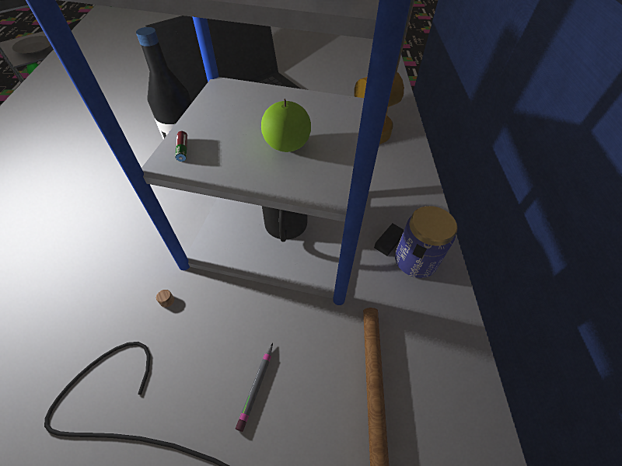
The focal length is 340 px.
The marker at pixel <254, 391> appears at a camera distance of 19.8 inches.
The surface at <456, 372> appears at a camera distance of 21.1 inches.
The surface at <227, 436> appears at a camera distance of 18.8 inches.
The surface at <268, 63> appears at a camera distance of 39.6 inches.
The jar at pixel <425, 241> appears at a camera distance of 21.6 inches.
The block at pixel <389, 239> appears at a camera distance of 26.1 inches.
